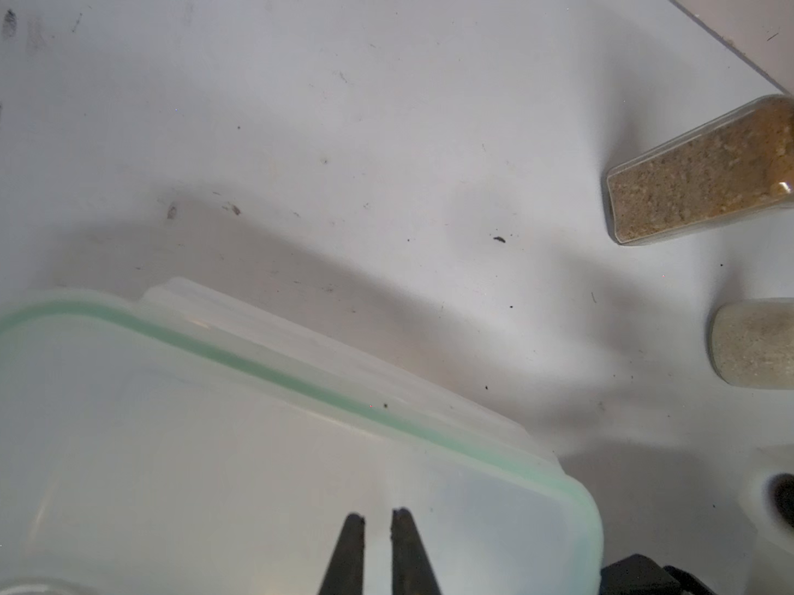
Could you tell me how far to the left or right the spice jar @ <767, 155> is from the fingers?
[A] left 19 cm
[B] right 19 cm
[B] right 19 cm
remaining TCP advance to the spice jar @ <767, 155>?
[A] 13 cm
[B] 6 cm
[A] 13 cm
wrist camera vertical offset from the gripper's centerline to the spice jar @ <767, 155>
[A] down 7 cm
[B] up 7 cm
[B] up 7 cm
